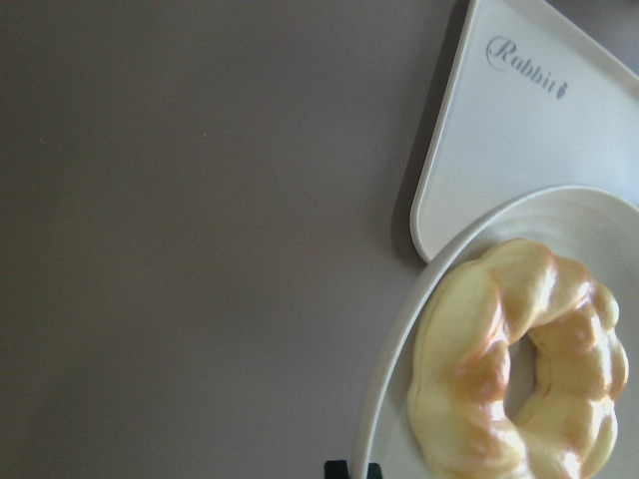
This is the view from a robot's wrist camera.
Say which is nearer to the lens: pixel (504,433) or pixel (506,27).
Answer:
pixel (504,433)
